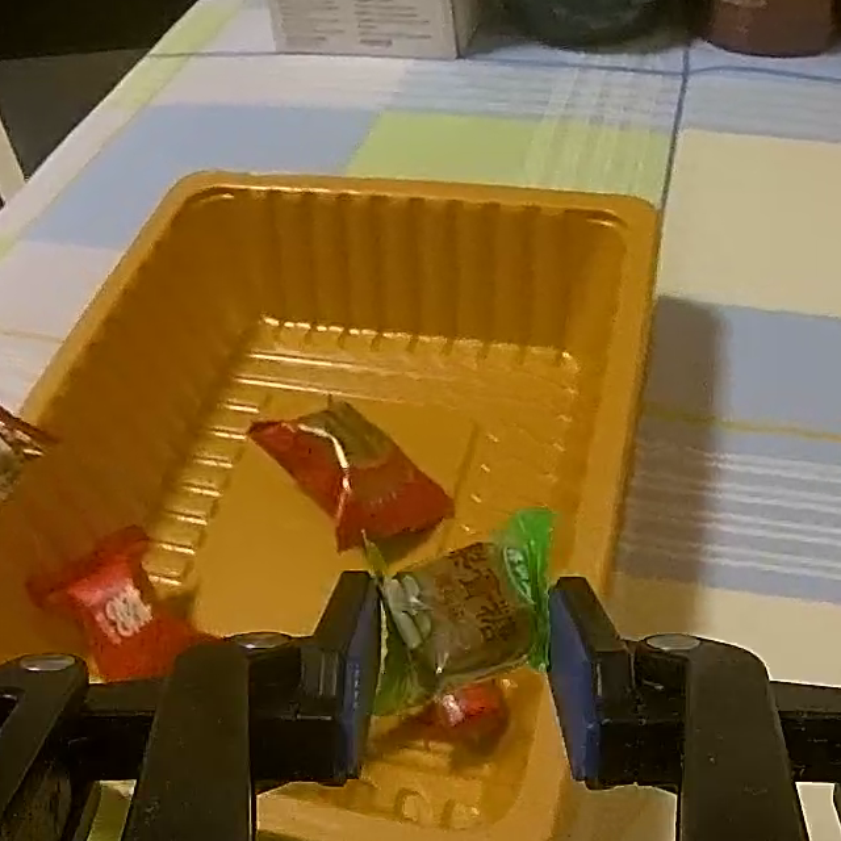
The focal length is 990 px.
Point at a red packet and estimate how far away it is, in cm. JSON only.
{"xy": [337, 454], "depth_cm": 34.6}
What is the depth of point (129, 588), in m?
0.311
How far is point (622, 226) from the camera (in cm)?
38.1
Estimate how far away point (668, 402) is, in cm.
38.9
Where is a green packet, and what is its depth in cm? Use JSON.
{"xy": [468, 614], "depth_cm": 14.0}
